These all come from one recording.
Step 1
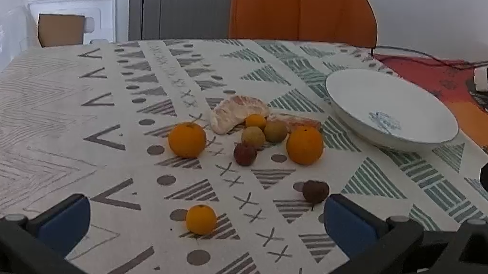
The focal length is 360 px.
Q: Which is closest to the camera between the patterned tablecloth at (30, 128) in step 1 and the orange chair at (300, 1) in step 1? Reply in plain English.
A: The patterned tablecloth, it seems.
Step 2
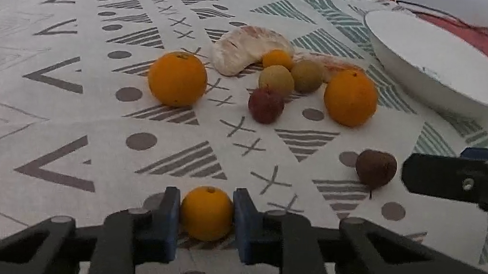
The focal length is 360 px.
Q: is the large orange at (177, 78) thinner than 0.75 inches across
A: no
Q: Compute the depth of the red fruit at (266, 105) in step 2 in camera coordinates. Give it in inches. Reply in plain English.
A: 9.0 inches.
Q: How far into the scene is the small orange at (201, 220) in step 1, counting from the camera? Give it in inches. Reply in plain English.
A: Close to 10.8 inches.
